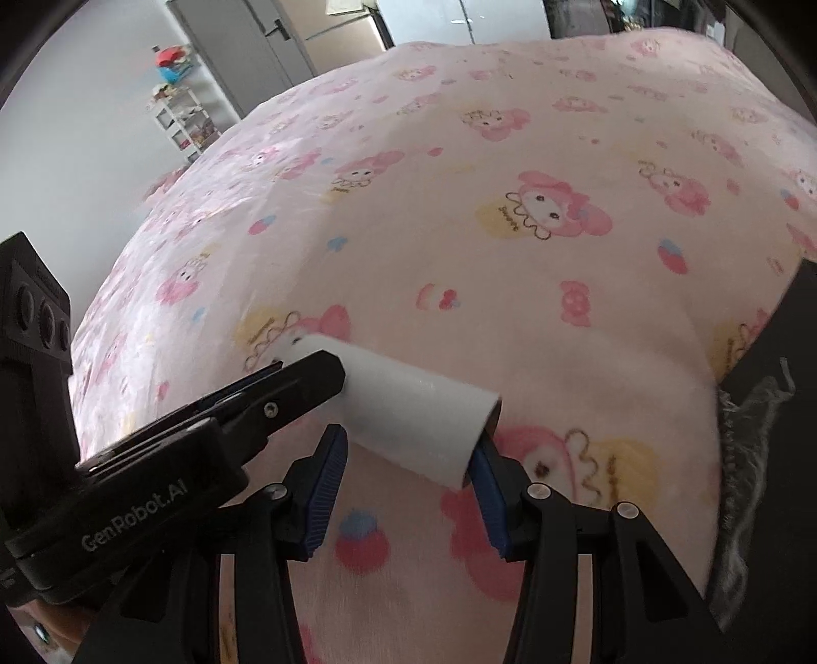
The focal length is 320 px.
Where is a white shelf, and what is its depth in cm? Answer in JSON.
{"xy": [184, 123], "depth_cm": 136.4}
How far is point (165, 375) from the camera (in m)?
0.218
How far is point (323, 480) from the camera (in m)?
0.085
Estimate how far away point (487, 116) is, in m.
0.285
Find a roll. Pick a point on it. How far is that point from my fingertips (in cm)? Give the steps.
Where the fingertips would meet: at (406, 436), depth ≈ 12.9 cm
Roll: at (409, 409), depth ≈ 11.6 cm
Ahead = object depth - fingertip depth = 11.6 - 12.9 = -1.3 cm
Right of the fingertips ≈ 0.1 cm
Down from the fingertips ≈ -1.4 cm
Total distance = √(ahead² + right² + down²) = √((-1.3)² + 0.1² + (-1.4)²) = 1.9 cm
